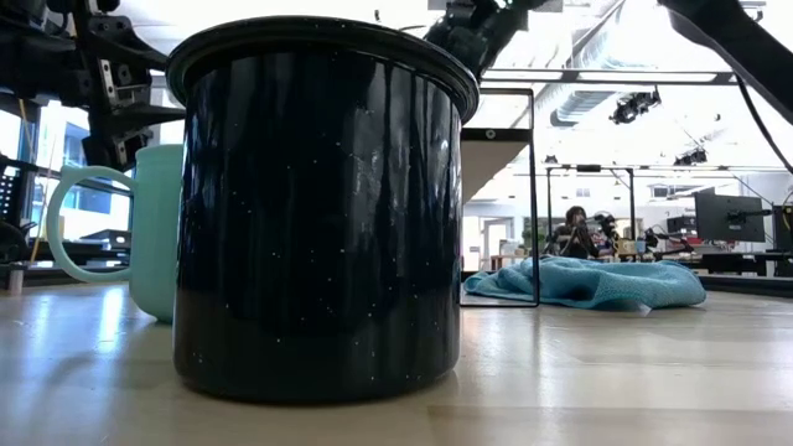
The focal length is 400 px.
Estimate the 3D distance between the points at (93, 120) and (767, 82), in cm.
68.2
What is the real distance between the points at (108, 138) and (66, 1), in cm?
11.2
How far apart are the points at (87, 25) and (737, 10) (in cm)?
64.7
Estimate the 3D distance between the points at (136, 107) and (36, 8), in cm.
12.2
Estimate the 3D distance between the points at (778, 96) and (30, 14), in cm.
75.0
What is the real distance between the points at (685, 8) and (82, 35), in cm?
62.8
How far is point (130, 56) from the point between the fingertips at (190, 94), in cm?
5.3
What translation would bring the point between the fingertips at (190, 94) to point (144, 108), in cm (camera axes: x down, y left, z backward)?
0.9, 5.1, -1.2
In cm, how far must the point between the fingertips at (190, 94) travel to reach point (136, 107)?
6.1
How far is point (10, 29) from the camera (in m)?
0.36
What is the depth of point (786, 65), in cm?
42.1
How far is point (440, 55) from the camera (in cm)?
67.5
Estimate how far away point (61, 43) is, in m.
0.35
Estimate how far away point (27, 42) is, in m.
0.35
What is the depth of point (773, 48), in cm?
42.9
